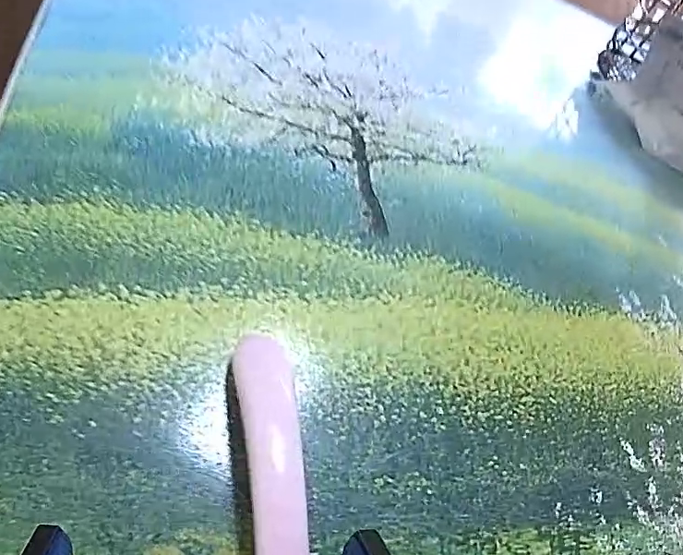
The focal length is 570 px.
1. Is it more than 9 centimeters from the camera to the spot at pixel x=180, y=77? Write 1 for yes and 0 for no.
1
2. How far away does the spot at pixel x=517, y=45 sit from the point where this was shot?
I'd estimate 29.5 centimeters.
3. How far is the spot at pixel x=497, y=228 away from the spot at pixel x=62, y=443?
Approximately 16.2 centimeters.
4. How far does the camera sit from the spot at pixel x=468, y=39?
Around 27.9 centimeters.
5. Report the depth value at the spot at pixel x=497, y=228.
20.6 centimeters from the camera.
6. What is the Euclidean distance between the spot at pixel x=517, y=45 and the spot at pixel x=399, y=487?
Around 25.7 centimeters, point to point.
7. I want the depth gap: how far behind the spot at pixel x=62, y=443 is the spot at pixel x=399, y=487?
Roughly 2.3 centimeters.
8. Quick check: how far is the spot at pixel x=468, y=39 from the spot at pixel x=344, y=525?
The distance is about 24.7 centimeters.
